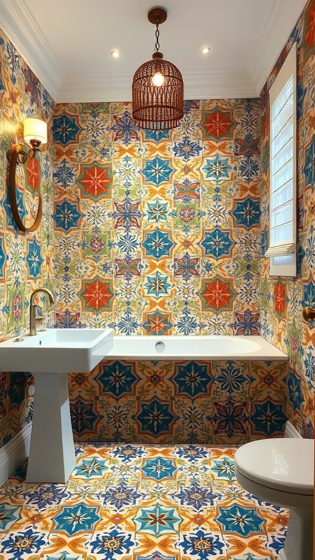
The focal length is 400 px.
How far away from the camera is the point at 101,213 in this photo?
3435 millimetres

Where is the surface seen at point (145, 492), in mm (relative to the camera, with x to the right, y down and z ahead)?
(-62, 1126, 2120)

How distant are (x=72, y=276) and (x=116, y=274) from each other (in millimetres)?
383

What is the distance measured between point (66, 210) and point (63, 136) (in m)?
0.63

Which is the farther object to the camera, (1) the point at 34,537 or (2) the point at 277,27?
(2) the point at 277,27

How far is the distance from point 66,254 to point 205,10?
2040mm

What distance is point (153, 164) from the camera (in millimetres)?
3420

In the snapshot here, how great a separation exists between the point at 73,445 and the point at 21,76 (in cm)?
237

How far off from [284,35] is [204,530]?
111 inches

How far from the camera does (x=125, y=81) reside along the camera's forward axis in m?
3.27

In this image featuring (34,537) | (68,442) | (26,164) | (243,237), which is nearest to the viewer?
(34,537)

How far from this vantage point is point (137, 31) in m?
2.67

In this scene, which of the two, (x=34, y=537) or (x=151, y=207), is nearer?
(x=34, y=537)

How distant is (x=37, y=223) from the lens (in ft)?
9.20

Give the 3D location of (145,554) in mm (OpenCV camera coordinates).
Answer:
(-50, 1128, 1639)

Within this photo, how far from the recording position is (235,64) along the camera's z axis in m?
3.14

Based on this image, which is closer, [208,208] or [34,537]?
[34,537]

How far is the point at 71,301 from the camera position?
3473 mm

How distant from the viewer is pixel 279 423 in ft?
8.68

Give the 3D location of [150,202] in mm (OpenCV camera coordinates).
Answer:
(-60, -662, 3419)

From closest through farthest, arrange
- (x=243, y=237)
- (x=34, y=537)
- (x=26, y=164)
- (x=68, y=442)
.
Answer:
(x=34, y=537)
(x=68, y=442)
(x=26, y=164)
(x=243, y=237)

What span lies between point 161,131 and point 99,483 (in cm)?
268

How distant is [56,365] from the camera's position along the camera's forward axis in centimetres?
214
